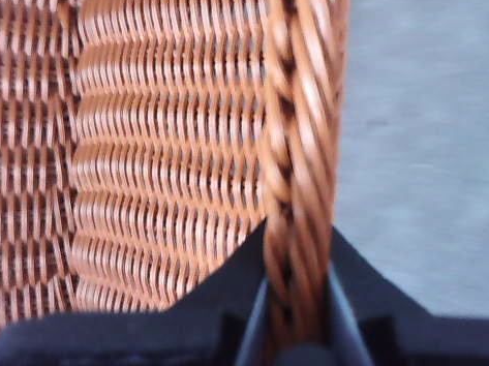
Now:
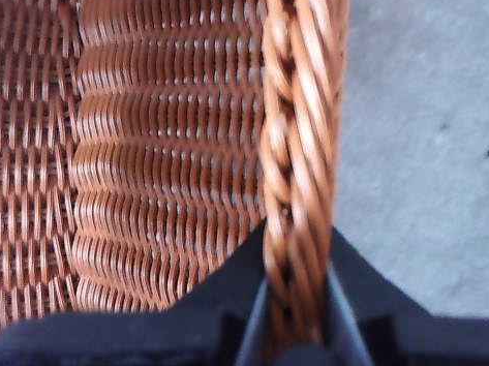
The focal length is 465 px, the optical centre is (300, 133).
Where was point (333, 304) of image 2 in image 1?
on the gripper
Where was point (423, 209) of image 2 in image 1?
hidden
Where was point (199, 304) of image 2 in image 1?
on the gripper
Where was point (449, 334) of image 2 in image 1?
on the gripper
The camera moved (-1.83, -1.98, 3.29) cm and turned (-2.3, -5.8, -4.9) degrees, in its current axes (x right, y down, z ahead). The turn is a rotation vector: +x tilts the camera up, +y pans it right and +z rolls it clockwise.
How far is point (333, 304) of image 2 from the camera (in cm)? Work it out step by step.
In image 1: it moves with the camera, so can't triangulate
Estimated depth: about 8.9 cm
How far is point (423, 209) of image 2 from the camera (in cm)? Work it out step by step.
In image 1: hidden, so can't triangulate
Estimated depth: about 22.9 cm
